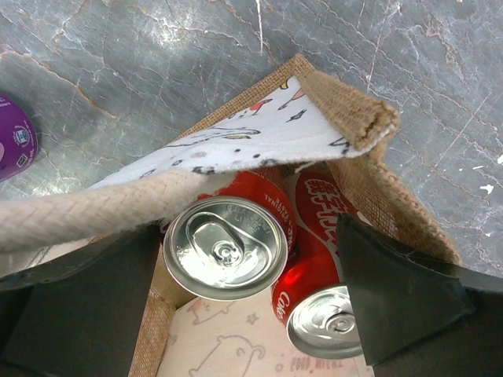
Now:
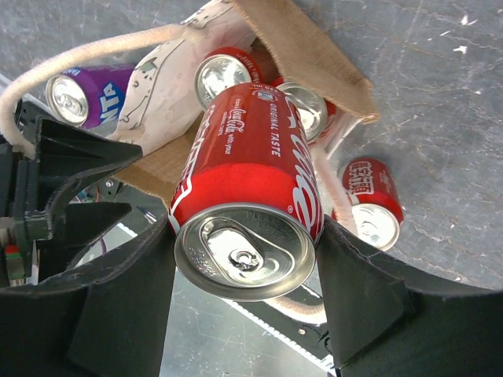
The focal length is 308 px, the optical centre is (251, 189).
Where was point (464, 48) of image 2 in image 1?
[491, 187]
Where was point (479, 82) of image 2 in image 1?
[493, 224]
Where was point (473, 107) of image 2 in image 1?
[478, 249]
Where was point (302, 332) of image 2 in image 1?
out of view
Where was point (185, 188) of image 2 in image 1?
moved
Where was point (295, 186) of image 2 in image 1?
moved
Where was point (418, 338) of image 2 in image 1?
on the gripper
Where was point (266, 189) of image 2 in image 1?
moved
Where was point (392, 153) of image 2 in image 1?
hidden
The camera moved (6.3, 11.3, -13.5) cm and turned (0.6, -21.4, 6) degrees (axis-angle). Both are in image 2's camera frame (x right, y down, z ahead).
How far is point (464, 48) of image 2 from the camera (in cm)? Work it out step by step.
Same point in image 1: (491, 187)
Lens distortion: small
Corrected for the turn = (491, 187) rotated by (-0.6, 21.4, -6) degrees = (767, 143)
Parallax in x = 767 - 464 = 303 px
Pixels from centre = 767 - 251 = 516 px
Depth = (focal length · move right - pixels from centre · move ahead) / parallax = (308 · 6.3 - 516 · (-13.5)) / 303 = (1940.4 - (-6966)) / 303 = 8906.4 / 303 = 29.4 cm
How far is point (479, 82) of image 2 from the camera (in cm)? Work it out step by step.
Same point in image 1: (493, 224)
Lens distortion: small
Corrected for the turn = (493, 224) rotated by (-0.6, 21.4, -6) degrees = (780, 200)
Parallax in x = 780 - 479 = 301 px
Pixels from centre = 780 - 251 = 529 px
Depth = (focal length · move right - pixels from centre · move ahead) / parallax = (308 · 6.3 - 529 · (-13.5)) / 301 = (1940.4 - (-7141.5)) / 301 = 9081.9 / 301 = 30.2 cm
